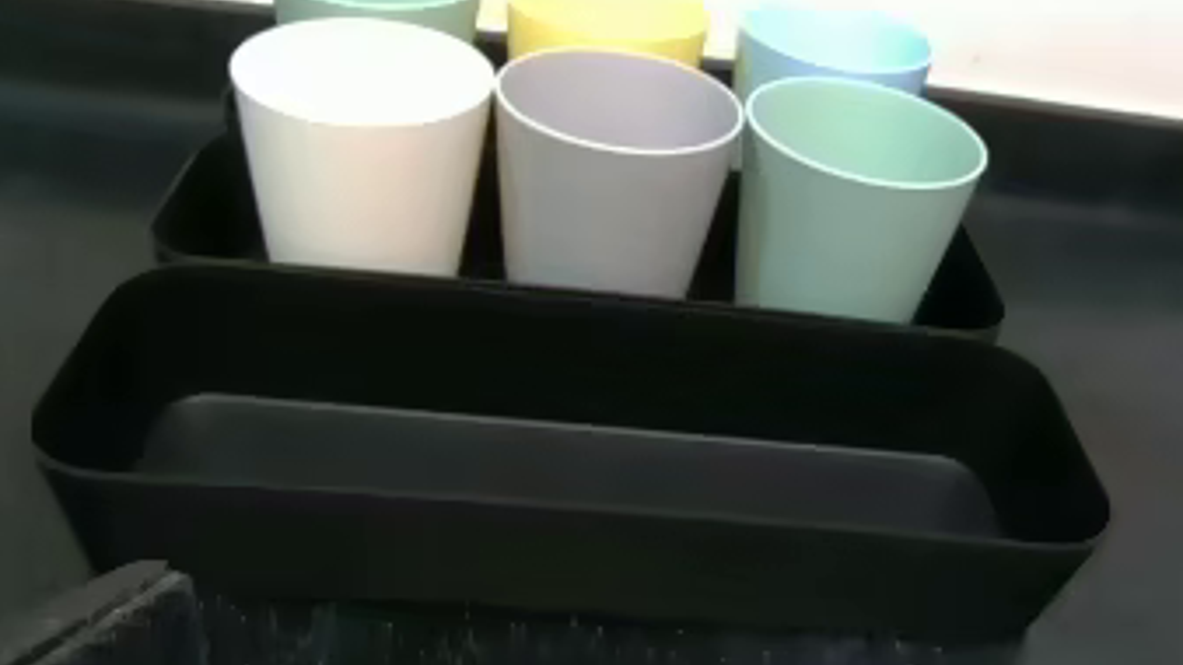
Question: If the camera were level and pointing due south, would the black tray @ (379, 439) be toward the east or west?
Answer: east

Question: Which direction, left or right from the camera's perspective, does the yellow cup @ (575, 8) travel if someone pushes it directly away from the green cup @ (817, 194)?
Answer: left

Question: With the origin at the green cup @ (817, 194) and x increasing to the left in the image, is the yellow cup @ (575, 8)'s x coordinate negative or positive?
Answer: positive

